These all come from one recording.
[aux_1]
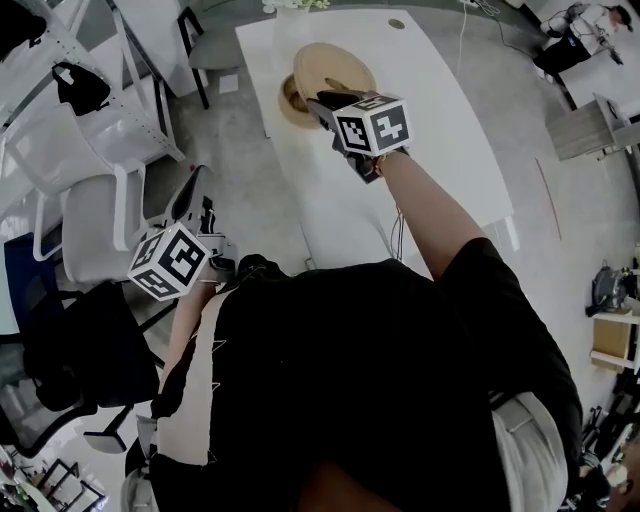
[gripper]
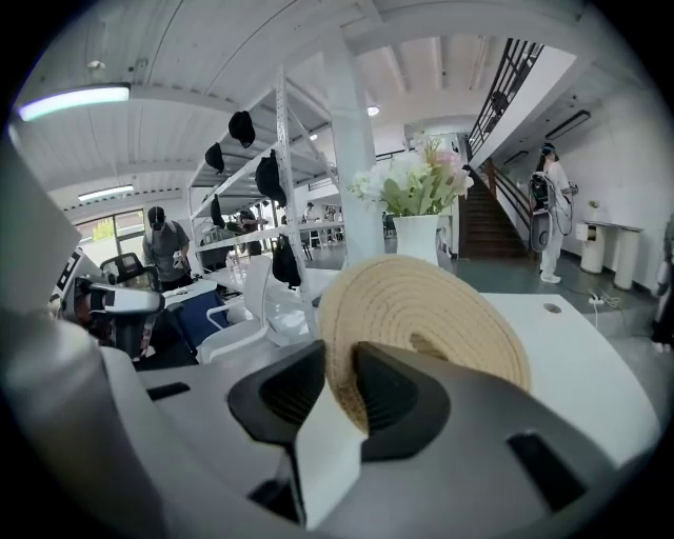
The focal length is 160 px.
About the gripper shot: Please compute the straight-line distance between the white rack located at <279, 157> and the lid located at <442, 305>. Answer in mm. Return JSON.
{"value_mm": 835}
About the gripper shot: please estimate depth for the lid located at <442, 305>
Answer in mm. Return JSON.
{"value_mm": 137}
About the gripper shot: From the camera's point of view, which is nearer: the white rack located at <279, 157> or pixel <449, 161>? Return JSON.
{"value": "pixel <449, 161>"}
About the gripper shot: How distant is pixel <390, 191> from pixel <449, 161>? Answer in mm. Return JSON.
{"value_mm": 93}
